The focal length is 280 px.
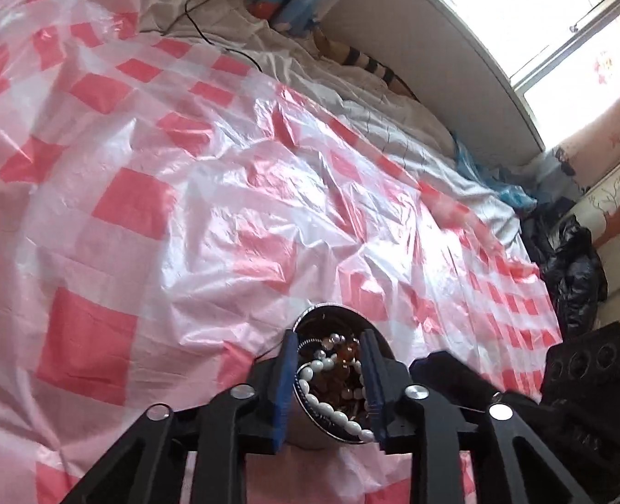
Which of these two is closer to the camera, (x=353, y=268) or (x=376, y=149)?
(x=353, y=268)

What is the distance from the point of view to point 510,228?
2.710ft

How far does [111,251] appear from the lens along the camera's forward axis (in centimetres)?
14.8

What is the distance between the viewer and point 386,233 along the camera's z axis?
1.243 feet

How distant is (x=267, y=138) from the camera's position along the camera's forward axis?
0.340 meters

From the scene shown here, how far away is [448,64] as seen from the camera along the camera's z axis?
0.765 meters

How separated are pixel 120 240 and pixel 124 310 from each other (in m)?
0.047

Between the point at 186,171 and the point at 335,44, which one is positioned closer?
the point at 186,171

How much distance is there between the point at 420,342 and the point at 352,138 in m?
0.367

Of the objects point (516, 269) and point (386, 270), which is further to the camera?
point (516, 269)

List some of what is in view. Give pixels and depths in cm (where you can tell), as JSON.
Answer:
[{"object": "tin", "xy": [382, 335]}, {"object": "white beads", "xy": [327, 406], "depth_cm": 15.2}, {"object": "window", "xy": [558, 36]}]

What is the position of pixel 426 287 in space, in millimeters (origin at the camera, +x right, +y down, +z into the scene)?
(161, 49, 367)

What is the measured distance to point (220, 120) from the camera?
29.6cm

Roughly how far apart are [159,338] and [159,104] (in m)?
0.242

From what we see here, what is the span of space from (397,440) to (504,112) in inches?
51.06

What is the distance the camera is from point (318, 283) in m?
0.257

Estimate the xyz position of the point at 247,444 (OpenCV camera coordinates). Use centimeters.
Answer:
(-1.8, 5.3, 6.4)

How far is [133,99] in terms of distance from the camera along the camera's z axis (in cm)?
21.8
